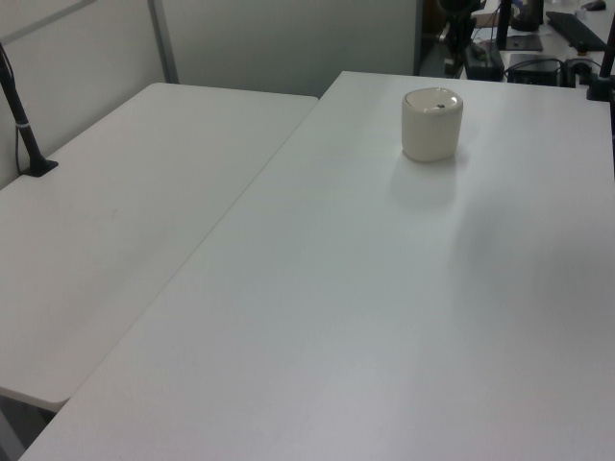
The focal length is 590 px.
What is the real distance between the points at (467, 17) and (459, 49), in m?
0.057
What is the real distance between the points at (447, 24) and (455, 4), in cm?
3.9
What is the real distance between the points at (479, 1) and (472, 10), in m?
0.019
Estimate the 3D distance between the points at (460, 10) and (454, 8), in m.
0.012
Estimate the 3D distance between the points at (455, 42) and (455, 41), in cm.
0.7
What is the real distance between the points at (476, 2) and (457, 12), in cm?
3.5
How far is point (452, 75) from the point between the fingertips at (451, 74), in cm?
0.9
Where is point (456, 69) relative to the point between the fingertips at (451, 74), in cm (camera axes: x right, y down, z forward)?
0.8, -0.6, -1.1
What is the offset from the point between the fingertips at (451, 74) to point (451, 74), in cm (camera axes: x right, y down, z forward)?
-0.4, 0.4, -1.5
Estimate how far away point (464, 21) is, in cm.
107.2
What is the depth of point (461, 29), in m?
1.055
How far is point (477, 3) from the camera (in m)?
1.025
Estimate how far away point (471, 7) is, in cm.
102.2
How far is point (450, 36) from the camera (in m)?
1.065
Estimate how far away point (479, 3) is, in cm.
103.0
